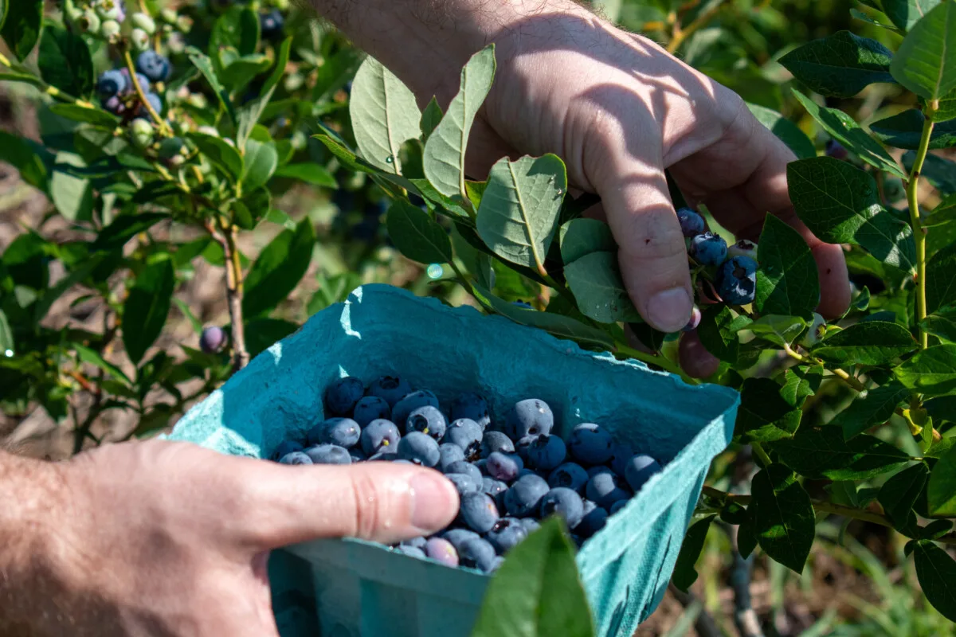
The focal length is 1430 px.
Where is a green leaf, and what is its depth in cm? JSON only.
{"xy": [459, 127], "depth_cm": 43.7}
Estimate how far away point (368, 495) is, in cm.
39.0
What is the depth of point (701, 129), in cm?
53.6
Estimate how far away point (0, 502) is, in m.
0.441
